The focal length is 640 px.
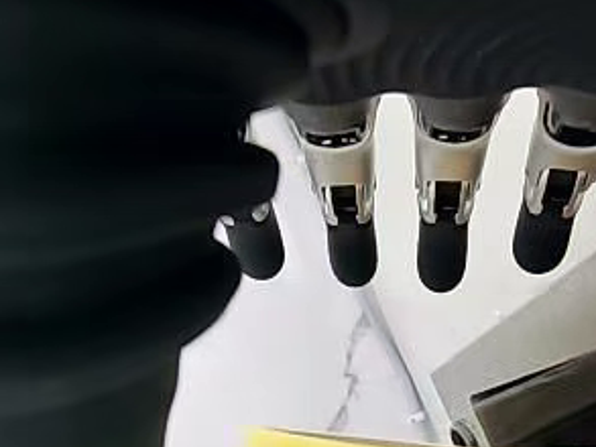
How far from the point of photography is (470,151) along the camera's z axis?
125 millimetres

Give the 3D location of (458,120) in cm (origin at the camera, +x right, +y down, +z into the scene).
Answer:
(2.8, -1.8, 11.5)

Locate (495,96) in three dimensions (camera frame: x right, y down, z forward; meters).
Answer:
(0.030, -0.019, 0.099)

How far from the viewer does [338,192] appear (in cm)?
15.0

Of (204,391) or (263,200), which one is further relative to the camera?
(204,391)

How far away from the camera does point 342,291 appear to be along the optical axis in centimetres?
48.6

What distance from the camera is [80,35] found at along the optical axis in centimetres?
4.8

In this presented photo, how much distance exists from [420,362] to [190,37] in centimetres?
38.4

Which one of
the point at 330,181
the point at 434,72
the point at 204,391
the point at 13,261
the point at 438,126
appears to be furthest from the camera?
the point at 204,391

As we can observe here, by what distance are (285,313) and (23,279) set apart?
1.432ft

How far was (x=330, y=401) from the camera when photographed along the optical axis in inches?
18.16

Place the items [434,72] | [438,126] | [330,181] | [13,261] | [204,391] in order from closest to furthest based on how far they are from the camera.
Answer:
[13,261]
[434,72]
[438,126]
[330,181]
[204,391]

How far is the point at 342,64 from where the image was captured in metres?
0.076

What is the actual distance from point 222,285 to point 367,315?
425mm

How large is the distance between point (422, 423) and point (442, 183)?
35.6 cm

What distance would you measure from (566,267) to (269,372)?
0.317 meters

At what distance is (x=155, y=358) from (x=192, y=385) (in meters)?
0.425

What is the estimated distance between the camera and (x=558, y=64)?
0.261ft

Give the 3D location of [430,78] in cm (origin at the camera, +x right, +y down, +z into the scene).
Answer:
(1.6, -1.7, 8.0)

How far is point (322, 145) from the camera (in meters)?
0.132

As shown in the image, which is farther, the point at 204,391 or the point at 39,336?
the point at 204,391

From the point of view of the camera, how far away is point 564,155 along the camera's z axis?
11.7 centimetres

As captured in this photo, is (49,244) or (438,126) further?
(438,126)
